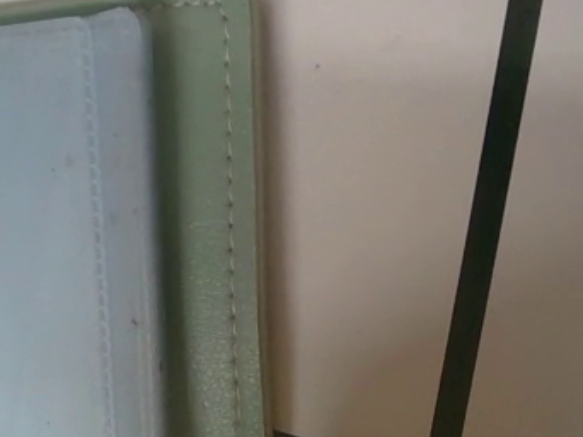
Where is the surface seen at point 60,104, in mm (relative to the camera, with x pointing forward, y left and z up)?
(98, 33, 16)

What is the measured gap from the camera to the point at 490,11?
8.3cm

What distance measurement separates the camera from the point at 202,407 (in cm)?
9.3

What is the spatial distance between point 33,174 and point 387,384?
0.059 m

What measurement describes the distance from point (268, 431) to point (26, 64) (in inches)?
2.47

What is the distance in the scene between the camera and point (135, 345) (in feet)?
0.310

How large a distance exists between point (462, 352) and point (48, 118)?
0.217 ft

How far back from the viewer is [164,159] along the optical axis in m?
0.094

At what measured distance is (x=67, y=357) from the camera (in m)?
0.098

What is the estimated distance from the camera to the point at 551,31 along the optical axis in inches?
3.18

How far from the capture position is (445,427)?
0.085m

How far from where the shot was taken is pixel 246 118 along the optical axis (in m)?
0.091

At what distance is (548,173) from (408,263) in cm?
2.0

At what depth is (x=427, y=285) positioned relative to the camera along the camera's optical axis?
85 mm

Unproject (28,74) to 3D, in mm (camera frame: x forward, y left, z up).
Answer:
(99, 38, 21)

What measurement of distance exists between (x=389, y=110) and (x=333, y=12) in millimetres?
15

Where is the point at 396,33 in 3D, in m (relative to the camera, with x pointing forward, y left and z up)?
(0.086, -0.013, 0.023)
